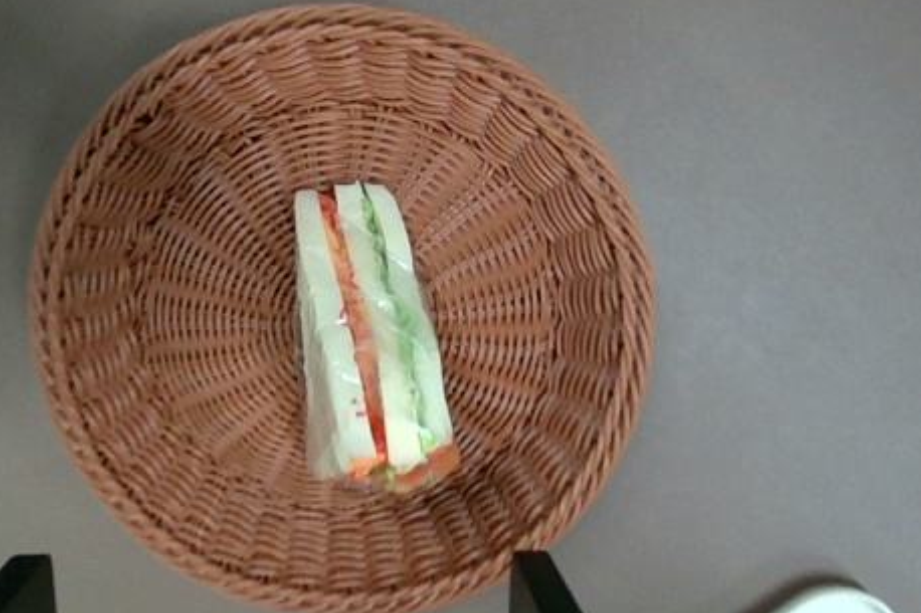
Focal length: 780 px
[request] As the image shows it, is the sandwich left or right of the basket near x=131, y=177?
A: left B: right
[reply] B: right
[request] If the gripper fingers can only open to 100 millimeters, is the basket near x=131, y=177 too wide to fit between them?
A: No B: Yes
[reply] B: Yes
[request] Which direction in the image, down or up, should the basket near x=131, y=177 be moved toward the sandwich?
A: up B: down
[reply] B: down
